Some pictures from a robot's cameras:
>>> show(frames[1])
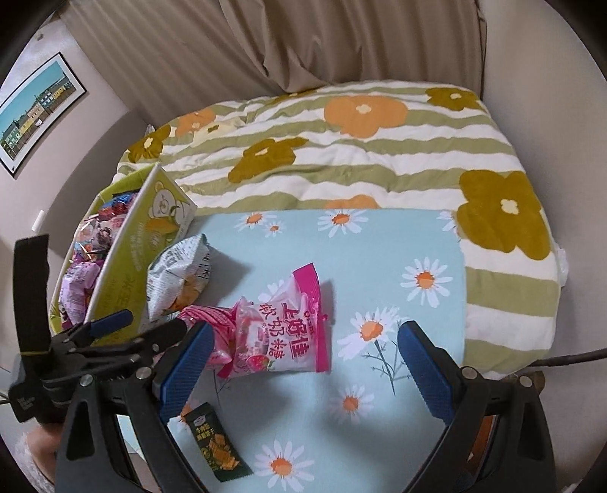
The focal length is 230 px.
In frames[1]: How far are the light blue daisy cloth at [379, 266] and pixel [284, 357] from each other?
13.1 centimeters.
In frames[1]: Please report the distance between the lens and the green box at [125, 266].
23.5 centimeters.
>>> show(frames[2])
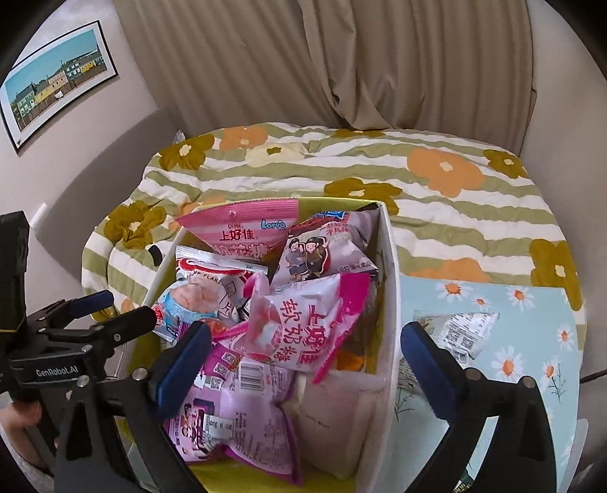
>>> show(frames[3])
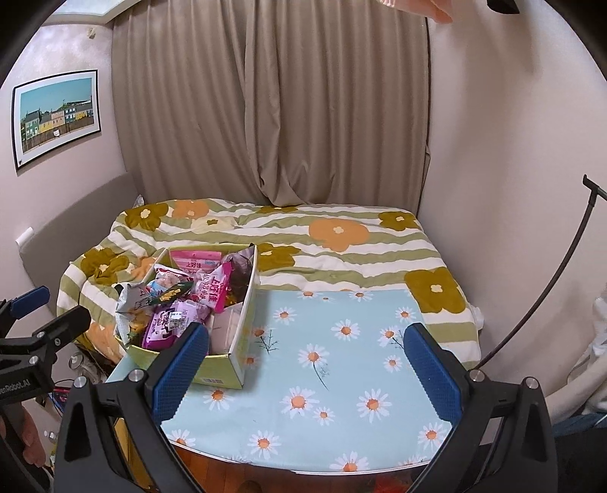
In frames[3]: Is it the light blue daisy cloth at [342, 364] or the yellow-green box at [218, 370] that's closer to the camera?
The yellow-green box.
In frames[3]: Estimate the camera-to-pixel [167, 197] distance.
158.2 centimeters.
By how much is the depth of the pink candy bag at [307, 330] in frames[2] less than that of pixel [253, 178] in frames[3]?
130.8 centimeters.
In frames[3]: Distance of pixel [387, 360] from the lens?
41.0 centimeters.
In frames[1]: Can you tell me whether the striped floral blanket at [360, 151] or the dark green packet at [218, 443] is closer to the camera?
The dark green packet.
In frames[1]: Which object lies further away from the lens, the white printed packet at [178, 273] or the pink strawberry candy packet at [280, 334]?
The white printed packet.
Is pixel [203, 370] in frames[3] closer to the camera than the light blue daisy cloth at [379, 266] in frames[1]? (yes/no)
No.
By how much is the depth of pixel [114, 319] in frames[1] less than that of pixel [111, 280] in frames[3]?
68.4 centimeters.
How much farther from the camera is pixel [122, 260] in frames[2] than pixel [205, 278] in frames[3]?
20.0 centimeters.
